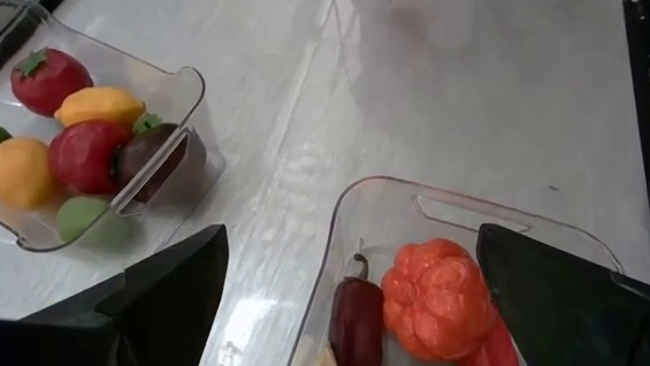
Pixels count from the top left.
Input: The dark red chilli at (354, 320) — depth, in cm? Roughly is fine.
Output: 28
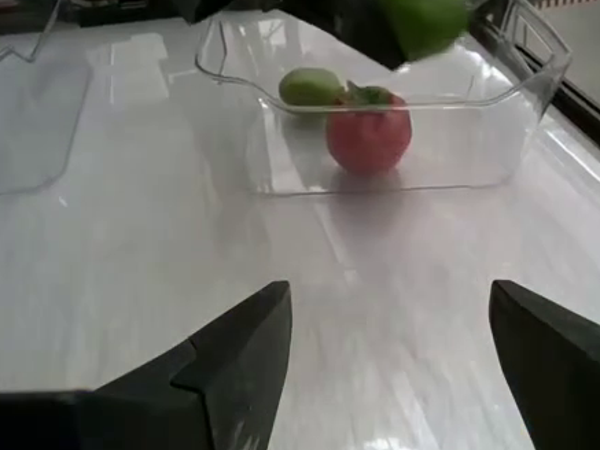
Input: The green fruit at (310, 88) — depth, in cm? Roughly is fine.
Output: 40
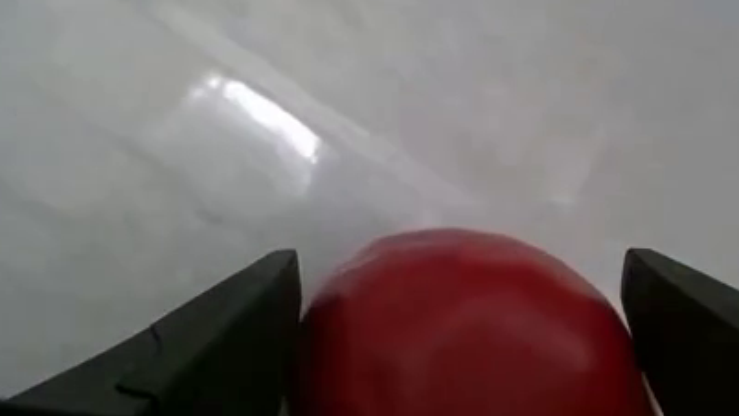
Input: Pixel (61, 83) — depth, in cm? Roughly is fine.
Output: 14
